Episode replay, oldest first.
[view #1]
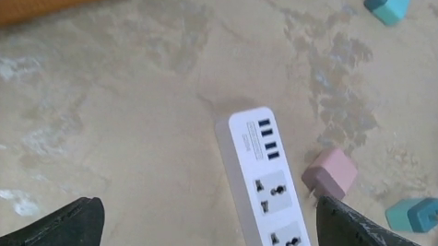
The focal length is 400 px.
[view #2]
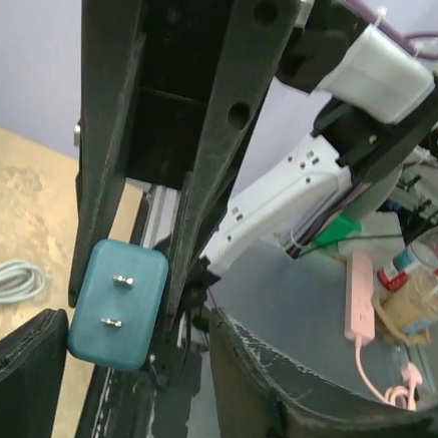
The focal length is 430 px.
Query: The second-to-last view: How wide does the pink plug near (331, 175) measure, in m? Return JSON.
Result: {"result_m": 0.051}
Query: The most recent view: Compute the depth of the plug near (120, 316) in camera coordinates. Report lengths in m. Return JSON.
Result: {"result_m": 0.139}
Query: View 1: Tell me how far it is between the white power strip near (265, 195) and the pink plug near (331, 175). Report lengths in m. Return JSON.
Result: {"result_m": 0.080}
